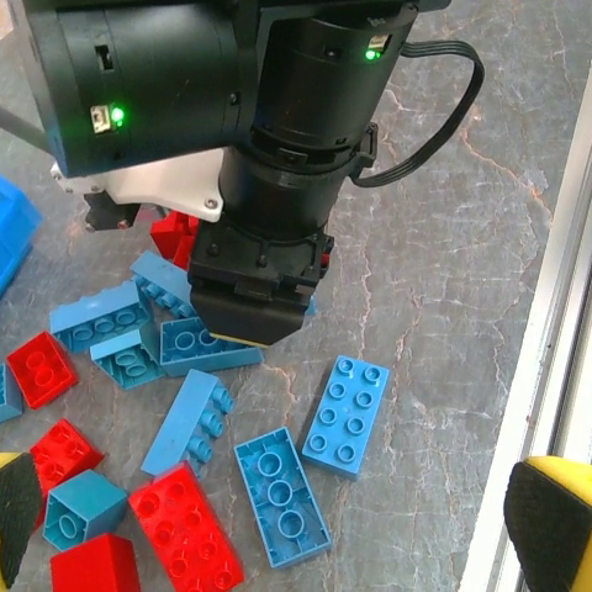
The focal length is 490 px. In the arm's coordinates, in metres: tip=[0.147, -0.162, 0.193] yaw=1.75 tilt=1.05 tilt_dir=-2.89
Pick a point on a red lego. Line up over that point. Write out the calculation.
Red lego: pixel (172, 508)
Spot straight below the gripper: (326, 566)
Error right in the picture ≈ -0.073 m
Error up in the picture ≈ 0.023 m
Picture right, in the arm's axes = (cos(yaw), sin(yaw)) = (cos(1.75), sin(1.75)) = (-0.178, 0.984)
Picture up, in the arm's axes = (-sin(yaw), cos(yaw)) = (-0.984, -0.178)
Move = error right · picture right + error up · picture up = -0.073 · (-0.178, 0.984) + 0.023 · (-0.984, -0.178) = (-0.010, -0.076) m
New position = tip + move = (0.147, -0.162) + (-0.010, -0.076) = (0.137, -0.238) m
Length of the move = √((-0.010)² + (-0.076)²) = 0.077 m
Lined up before the move (within 0.02 m)? 0.077 ≥ 0.02, so no
